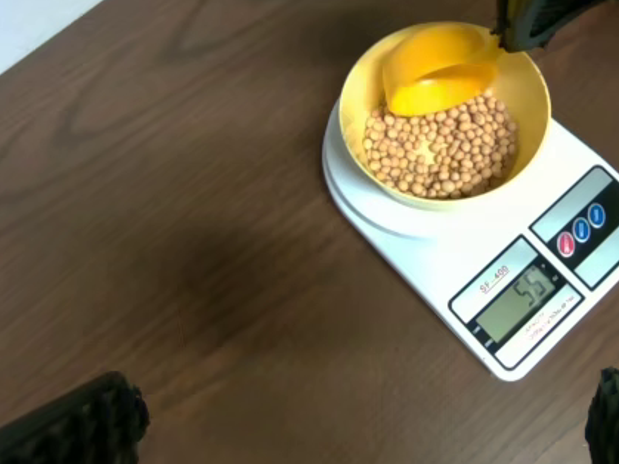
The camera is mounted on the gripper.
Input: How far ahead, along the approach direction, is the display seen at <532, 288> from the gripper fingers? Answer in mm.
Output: 183 mm.
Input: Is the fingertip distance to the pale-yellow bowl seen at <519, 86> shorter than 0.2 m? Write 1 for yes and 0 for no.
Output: 0
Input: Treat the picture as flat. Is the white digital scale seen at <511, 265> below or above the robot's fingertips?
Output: Above.
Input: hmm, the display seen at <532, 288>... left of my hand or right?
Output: Right.
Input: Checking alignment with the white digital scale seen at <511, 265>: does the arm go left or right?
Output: Right.
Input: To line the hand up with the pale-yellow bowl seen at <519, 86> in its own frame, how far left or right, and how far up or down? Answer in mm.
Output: Right 91 mm / up 26 mm.
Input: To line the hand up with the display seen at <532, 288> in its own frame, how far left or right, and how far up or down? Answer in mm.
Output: Right 102 mm / down 89 mm.
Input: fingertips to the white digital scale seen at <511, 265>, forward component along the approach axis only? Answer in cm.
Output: 19.2 cm.
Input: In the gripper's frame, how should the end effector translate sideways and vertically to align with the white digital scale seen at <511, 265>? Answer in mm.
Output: Right 89 mm / down 77 mm.
